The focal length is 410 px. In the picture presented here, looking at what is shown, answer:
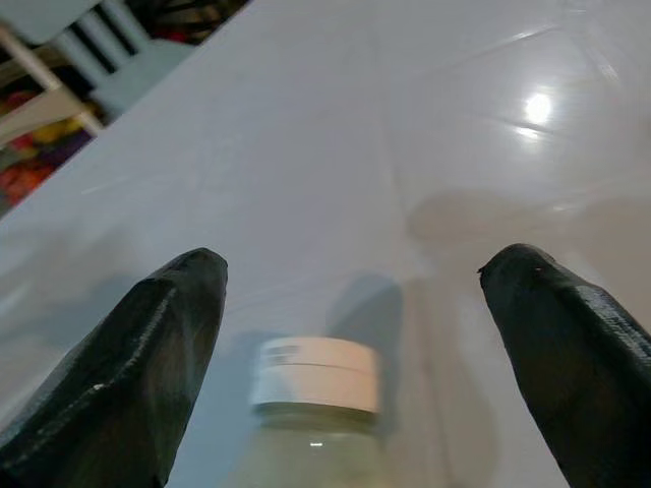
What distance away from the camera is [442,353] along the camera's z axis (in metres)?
0.150

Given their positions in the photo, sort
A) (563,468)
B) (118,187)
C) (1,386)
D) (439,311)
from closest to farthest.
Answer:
(563,468)
(439,311)
(1,386)
(118,187)

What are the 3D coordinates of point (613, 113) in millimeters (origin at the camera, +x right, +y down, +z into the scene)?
(134, -58, 189)

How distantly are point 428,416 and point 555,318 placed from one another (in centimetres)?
7.8

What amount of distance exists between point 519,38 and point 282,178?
15.7 centimetres

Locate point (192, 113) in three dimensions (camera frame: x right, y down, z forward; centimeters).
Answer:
(-9.1, -8.6, 27.9)

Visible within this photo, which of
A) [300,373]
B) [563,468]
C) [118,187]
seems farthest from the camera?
[118,187]

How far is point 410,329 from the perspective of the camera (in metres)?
0.160

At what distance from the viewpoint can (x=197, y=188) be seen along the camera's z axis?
23.9 cm

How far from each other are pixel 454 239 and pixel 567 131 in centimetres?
7.8

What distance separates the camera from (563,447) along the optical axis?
7.5cm

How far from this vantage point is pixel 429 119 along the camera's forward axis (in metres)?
0.218

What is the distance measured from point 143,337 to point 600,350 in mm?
72

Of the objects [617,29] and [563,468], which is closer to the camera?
[563,468]

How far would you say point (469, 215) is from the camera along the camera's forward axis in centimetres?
18.0

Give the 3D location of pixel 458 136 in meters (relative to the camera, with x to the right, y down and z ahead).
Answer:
(0.067, -0.052, 0.206)

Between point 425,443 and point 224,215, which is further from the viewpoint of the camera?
point 224,215

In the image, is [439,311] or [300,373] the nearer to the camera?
[300,373]

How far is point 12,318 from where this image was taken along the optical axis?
0.225 meters

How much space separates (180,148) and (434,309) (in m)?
0.190

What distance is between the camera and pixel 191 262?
0.088 m

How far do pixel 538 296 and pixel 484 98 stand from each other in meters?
0.166

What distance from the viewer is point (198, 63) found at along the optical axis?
311 millimetres
